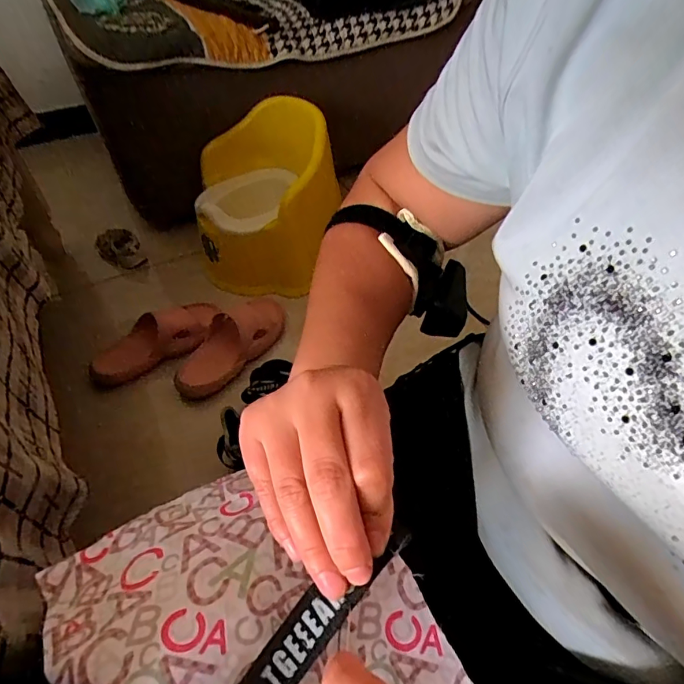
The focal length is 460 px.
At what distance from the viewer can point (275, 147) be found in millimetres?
1121

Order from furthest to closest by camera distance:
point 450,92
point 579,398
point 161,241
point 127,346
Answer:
1. point 161,241
2. point 127,346
3. point 450,92
4. point 579,398

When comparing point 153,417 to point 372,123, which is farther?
point 372,123

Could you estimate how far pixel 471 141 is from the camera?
0.27m

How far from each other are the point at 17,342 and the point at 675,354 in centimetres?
57.7

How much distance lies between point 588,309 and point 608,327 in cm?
1.1

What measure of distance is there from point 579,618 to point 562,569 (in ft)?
0.08

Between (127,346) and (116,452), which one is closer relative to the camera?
(116,452)

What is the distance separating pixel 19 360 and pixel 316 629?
450mm

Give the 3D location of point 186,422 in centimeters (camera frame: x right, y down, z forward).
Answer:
(-26.4, 13.6, 78.4)

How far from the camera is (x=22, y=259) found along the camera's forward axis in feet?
1.97

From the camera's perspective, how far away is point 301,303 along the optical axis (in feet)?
3.34

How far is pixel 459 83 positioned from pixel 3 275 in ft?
1.82

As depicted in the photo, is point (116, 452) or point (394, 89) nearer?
point (116, 452)

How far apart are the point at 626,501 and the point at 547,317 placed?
8.8cm

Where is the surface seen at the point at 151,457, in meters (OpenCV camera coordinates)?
(-0.304, 0.185, 0.737)

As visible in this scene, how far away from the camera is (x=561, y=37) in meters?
0.19

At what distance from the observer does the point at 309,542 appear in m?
0.19

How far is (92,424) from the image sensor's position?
0.77 meters

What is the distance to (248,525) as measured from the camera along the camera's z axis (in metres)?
0.25

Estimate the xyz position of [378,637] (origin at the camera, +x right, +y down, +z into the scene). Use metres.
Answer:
(0.018, 0.150, 0.235)

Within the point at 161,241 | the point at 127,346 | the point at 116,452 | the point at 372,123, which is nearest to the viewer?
the point at 116,452

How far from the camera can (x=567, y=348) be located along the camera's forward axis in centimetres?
20.7
